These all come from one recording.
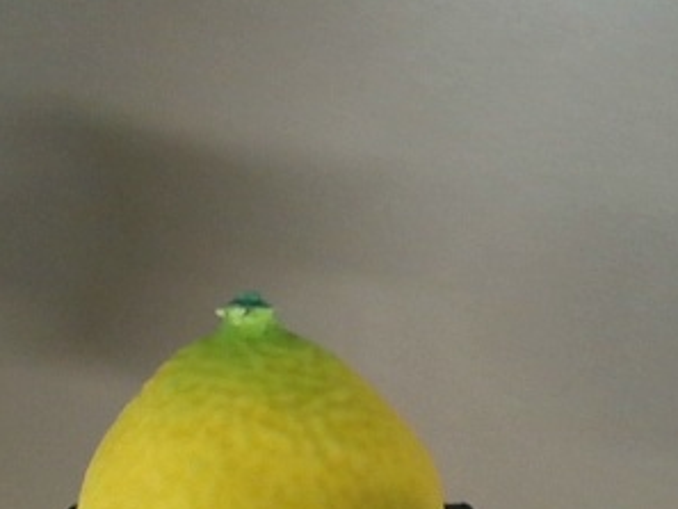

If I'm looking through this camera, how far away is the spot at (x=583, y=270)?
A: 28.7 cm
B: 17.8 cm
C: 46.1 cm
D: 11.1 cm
A
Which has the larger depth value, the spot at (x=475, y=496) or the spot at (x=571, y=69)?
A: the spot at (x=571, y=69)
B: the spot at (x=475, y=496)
B
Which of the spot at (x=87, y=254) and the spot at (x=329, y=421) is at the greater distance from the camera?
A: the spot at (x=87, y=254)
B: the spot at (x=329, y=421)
A
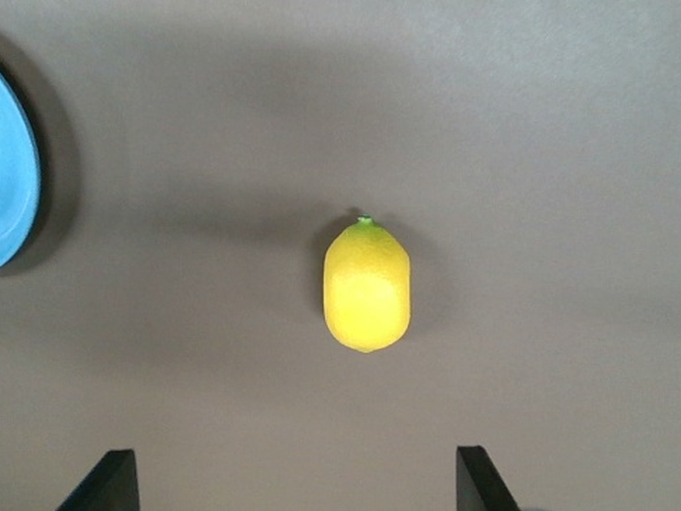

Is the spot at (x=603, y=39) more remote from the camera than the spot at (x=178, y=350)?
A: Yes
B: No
B
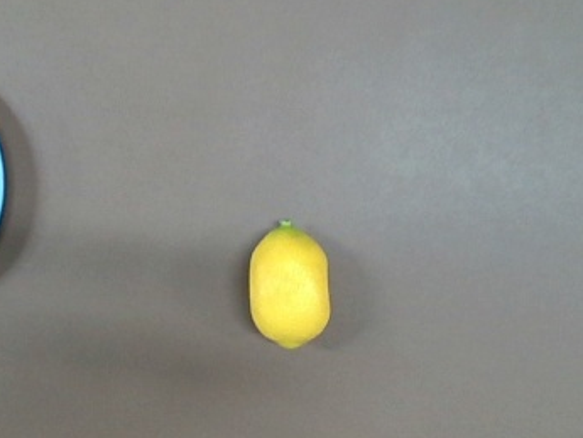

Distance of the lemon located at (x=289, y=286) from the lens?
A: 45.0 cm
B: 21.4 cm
A
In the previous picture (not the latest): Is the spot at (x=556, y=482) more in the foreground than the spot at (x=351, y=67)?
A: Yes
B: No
B
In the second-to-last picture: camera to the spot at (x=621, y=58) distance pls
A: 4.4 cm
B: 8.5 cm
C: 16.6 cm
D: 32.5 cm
D
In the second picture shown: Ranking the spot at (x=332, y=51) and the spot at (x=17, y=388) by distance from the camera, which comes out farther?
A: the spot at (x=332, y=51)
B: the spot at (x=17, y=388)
B
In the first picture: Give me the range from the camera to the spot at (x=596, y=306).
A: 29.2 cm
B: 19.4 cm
A
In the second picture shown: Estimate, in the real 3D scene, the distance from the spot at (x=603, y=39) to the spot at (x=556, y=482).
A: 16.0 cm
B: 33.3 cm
B
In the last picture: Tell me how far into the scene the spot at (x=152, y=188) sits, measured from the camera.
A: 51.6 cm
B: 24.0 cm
A
